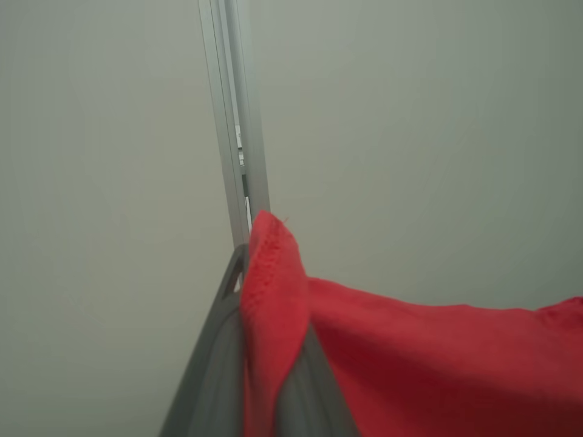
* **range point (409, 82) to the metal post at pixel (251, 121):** 321 mm
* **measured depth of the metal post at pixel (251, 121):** 503 mm
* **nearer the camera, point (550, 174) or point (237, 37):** point (237, 37)
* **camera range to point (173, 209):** 468 mm
